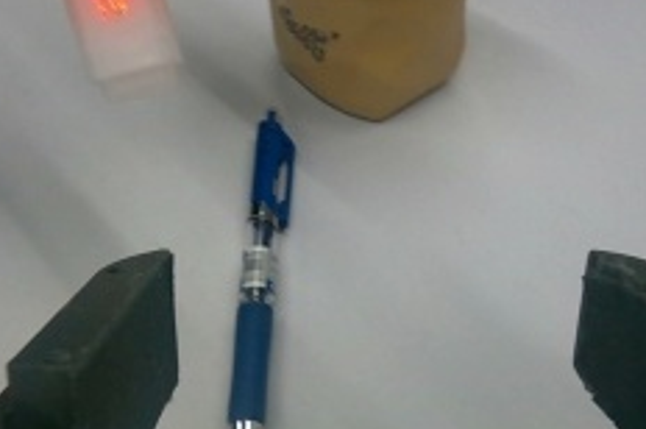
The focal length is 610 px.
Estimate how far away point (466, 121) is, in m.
0.25
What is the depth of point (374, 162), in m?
0.24
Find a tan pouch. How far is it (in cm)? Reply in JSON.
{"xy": [374, 6], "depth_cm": 20.8}
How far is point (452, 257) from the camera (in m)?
0.21
